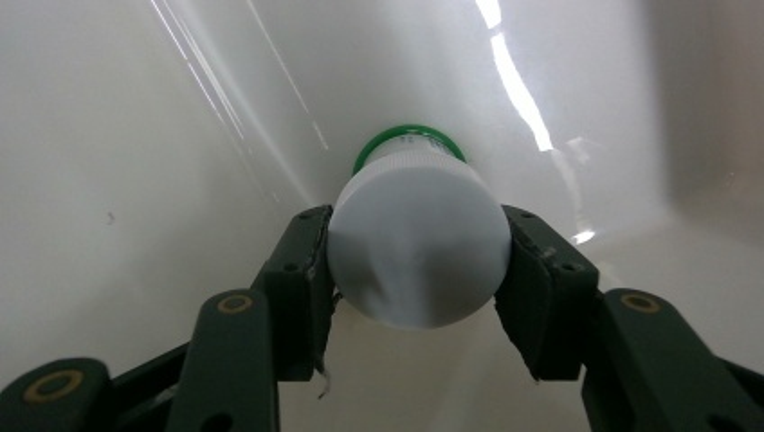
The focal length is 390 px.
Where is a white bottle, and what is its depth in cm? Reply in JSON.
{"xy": [418, 247], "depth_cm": 7.8}
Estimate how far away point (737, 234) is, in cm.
12.3
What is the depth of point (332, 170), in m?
0.136
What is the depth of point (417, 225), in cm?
7.7
